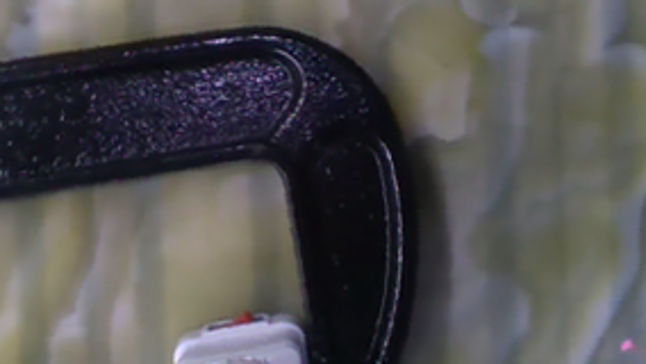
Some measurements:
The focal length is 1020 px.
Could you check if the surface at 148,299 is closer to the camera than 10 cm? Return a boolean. false
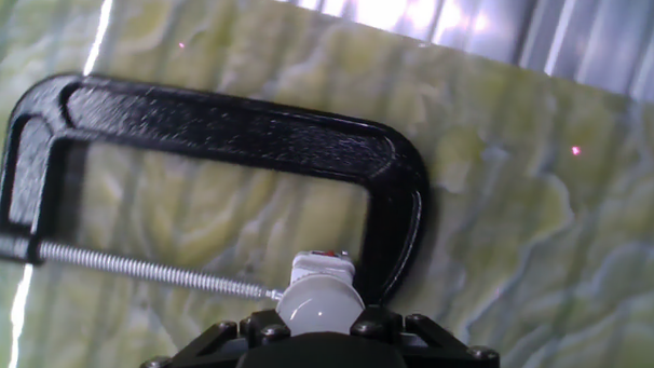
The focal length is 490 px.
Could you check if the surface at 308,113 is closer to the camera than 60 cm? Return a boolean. true
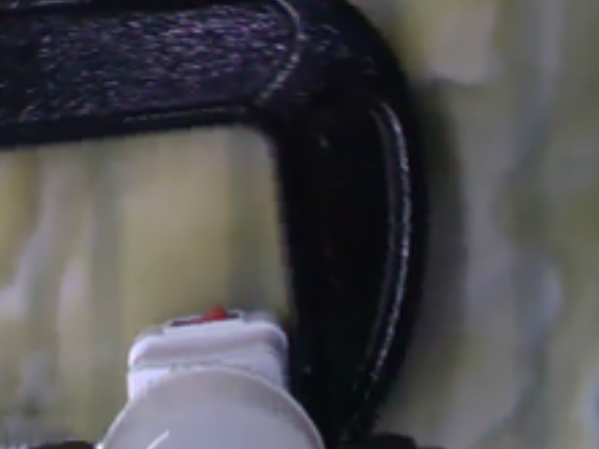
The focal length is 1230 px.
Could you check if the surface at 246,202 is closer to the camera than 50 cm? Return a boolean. true
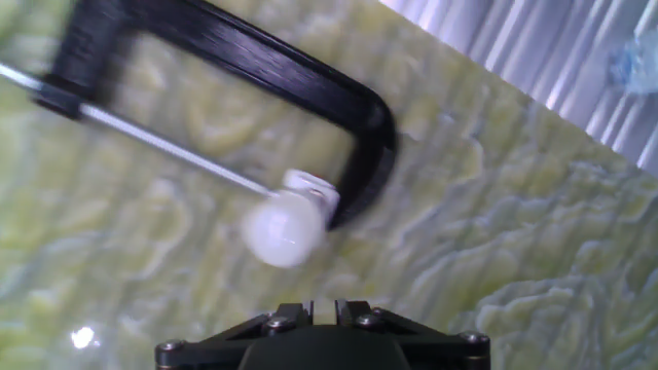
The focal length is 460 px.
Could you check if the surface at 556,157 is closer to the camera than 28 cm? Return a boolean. false
